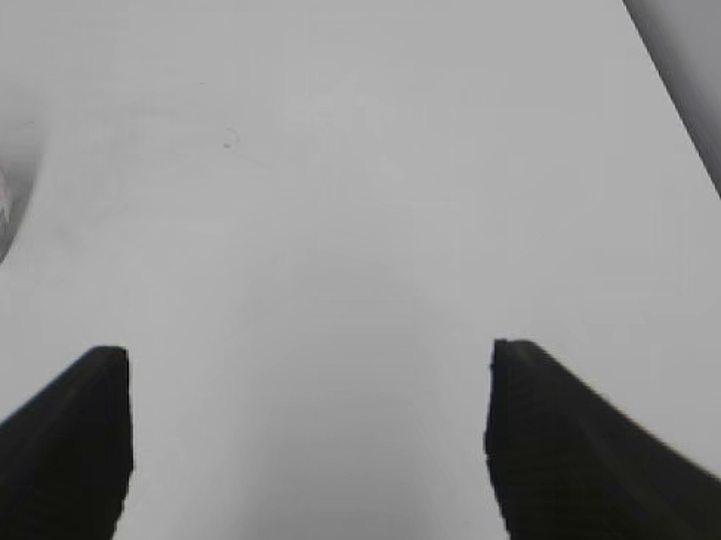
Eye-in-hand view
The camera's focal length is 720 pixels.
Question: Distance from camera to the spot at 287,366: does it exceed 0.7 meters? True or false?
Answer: false

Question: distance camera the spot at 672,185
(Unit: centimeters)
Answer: 47.7 centimeters

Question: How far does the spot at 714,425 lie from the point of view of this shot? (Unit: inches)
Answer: 15.1 inches

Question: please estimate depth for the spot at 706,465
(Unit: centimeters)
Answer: 36.9 centimeters

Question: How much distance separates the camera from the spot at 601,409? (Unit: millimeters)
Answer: 98 millimeters

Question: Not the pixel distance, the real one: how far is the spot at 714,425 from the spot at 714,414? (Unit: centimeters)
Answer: 0.6 centimeters

